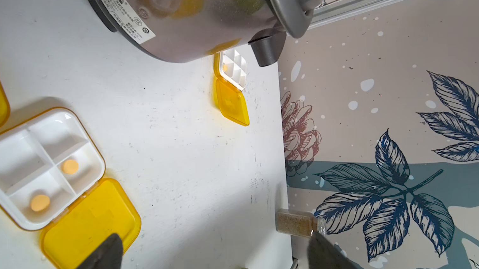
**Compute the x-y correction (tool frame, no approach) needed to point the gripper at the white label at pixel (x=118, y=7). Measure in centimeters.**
7.9 cm left / 8.7 cm up

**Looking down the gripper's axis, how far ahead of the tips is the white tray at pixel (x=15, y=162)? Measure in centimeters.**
6.2 cm

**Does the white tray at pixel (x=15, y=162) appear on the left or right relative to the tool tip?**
Left

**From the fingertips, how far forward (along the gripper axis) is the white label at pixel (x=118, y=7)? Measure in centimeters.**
13.6 cm

